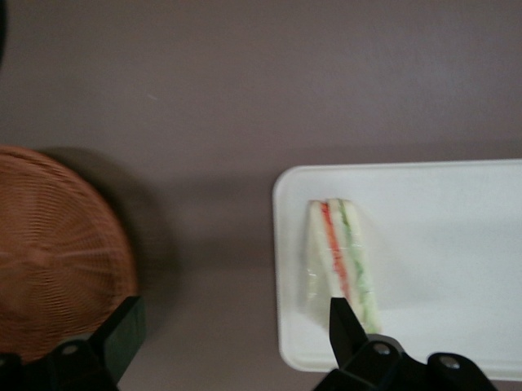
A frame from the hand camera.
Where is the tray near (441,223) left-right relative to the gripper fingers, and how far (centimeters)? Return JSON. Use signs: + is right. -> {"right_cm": 21.1}
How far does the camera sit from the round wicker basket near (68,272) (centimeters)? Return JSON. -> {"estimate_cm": 40.8}
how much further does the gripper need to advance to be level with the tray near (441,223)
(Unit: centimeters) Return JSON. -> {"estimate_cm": 18.6}
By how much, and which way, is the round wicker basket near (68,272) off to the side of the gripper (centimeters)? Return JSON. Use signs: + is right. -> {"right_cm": -24.0}
